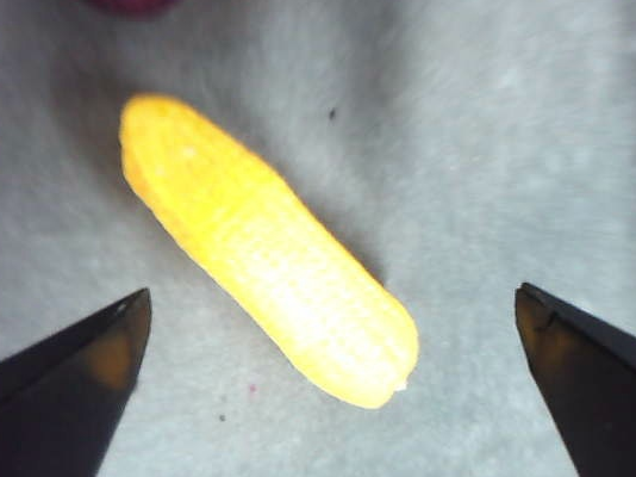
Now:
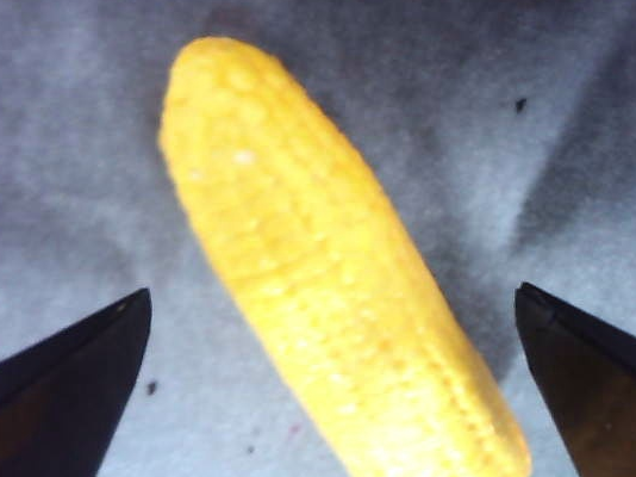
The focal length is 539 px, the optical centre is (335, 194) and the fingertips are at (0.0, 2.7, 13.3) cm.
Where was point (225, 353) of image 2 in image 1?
[186, 337]
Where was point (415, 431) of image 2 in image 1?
[335, 303]
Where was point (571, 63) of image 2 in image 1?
[351, 86]
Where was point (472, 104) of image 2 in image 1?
[304, 118]
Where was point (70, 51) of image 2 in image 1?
[36, 132]
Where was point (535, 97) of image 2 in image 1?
[338, 108]
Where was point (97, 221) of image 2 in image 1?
[70, 251]
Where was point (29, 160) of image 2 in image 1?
[13, 216]
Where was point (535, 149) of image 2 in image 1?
[348, 138]
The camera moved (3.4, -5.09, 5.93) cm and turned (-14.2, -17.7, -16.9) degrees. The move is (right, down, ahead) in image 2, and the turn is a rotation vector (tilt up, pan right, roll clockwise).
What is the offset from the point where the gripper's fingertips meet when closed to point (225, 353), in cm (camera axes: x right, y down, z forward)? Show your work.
Match in image 1: (186, 337)
Lens distortion: small
With the camera's turn undone = (186, 337) rotated by (14.2, 17.7, 16.9) degrees = (343, 176)
Disparity in y = 176 - 353 = -177 px
Pixels from centre = 176 - 194 = -18 px
Depth = (focal length * move down - pixels from centre * move ahead) / disparity = (539 * (-5.09) - (-18) * 5.93) / (-177) = (-2743.51 - (-106.74)) / (-177) = -2636.77 / (-177) = 14.9 cm
Right of the camera = (x - centre x) * depth / focal length = (225 - 335) * 14.9 / 539 = -3.0 cm
Down from the camera = (y - centre y) * depth / focal length = (353 - 194) * 14.9 / 539 = 4.4 cm
From the fingertips = (right, down, depth) - fingertips = (-3.0, 4.4, 14.9) - (0.0, 2.7, 13.3) = (-3.0, 1.7, 1.6) cm
If I closed now, would that point be between the fingertips? no
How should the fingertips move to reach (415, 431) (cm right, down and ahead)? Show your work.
Match in image 1: (335, 303)
Lens distortion: small
With the camera's turn undone = (335, 303) rotated by (14.2, 17.7, 16.9) degrees = (490, 191)
Disparity in y = 191 - 431 = -240 px
Pixels from centre = 191 - 194 = -3 px
Depth = (focal length * move down - pixels from centre * move ahead) / disparity = (539 * (-5.09) - (-3) * 5.93) / (-240) = (-2743.51 - (-17.79)) / (-240) = -2725.72 / (-240) = 11.4 cm
Right of the camera = (x - centre x) * depth / focal length = (415 - 335) * 11.4 / 539 = 1.7 cm
Down from the camera = (y - centre y) * depth / focal length = (431 - 194) * 11.4 / 539 = 5.0 cm
From the fingertips = (right, down, depth) - fingertips = (1.7, 5.0, 11.4) - (0.0, 2.7, 13.3) = (1.7, 2.3, -1.9) cm
If I closed now, would that point be between the fingertips? maybe
